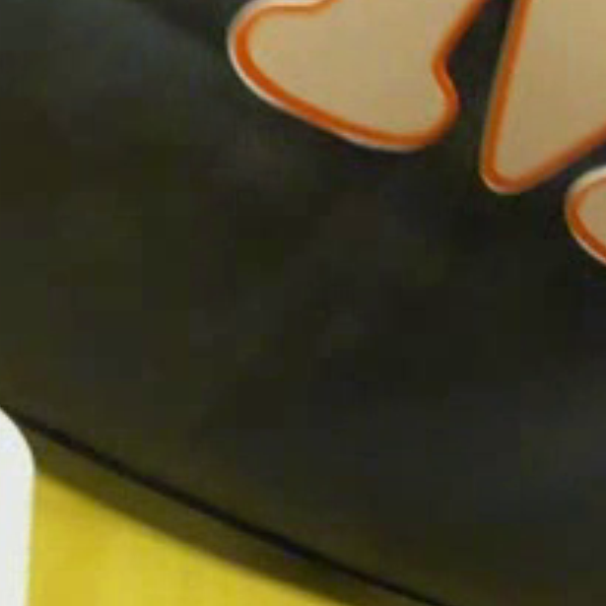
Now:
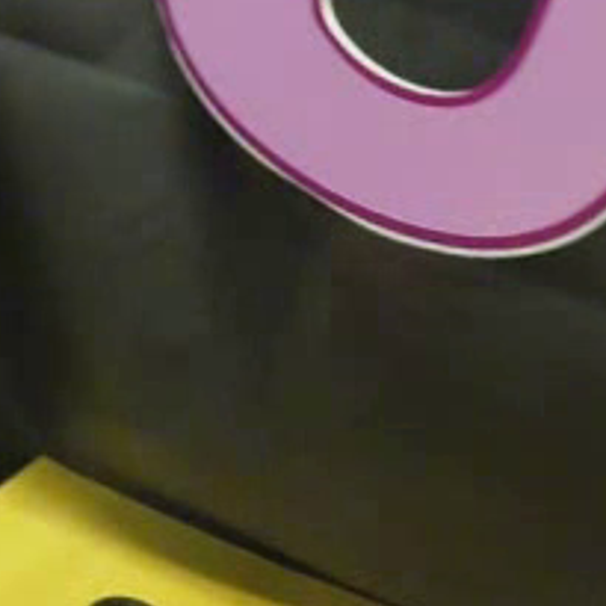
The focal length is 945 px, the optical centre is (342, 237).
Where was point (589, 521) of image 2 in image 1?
[31, 220]
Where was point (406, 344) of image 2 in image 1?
out of view
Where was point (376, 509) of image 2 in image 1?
out of view
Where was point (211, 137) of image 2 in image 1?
out of view
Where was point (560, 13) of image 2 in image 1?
out of view
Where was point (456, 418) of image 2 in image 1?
out of view
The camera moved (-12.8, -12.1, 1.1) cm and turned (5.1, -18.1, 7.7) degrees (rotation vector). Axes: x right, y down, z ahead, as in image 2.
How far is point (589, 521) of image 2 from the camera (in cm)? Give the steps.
In image 1: (31, 220)
Lens distortion: too large to triangulate
Depth ~ 44.5 cm
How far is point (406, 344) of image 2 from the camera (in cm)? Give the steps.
In image 1: out of view, so can't triangulate
Depth ~ 42.4 cm
